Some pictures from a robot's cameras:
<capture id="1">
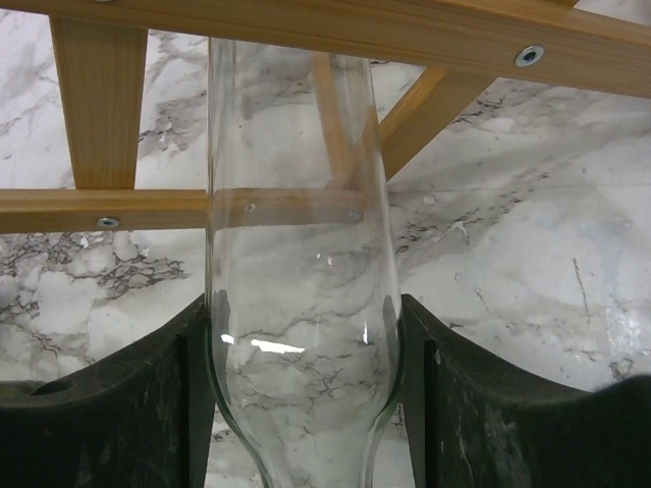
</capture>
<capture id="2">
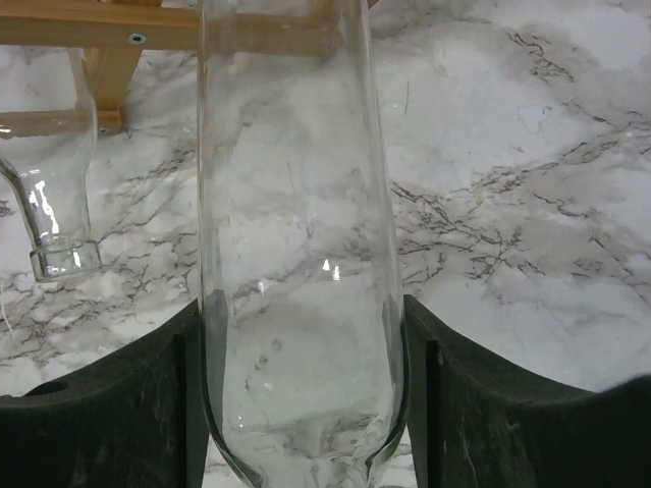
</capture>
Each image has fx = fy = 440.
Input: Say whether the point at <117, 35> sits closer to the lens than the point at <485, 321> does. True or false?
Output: true
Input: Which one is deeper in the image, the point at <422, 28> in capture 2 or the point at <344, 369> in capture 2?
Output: the point at <422, 28> in capture 2
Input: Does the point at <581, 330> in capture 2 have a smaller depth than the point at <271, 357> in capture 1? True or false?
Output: false
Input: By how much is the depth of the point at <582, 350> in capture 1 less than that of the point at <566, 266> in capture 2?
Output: 6.3 cm
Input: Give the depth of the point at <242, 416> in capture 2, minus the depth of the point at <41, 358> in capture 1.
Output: -16.9 cm
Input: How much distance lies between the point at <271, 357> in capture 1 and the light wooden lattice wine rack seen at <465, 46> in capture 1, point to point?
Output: approx. 9.5 cm
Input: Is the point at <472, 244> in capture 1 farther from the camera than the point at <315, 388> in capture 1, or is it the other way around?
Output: the point at <472, 244> in capture 1
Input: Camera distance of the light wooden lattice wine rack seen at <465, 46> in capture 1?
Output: approx. 11.5 cm
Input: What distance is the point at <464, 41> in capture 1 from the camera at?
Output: approx. 11.3 cm
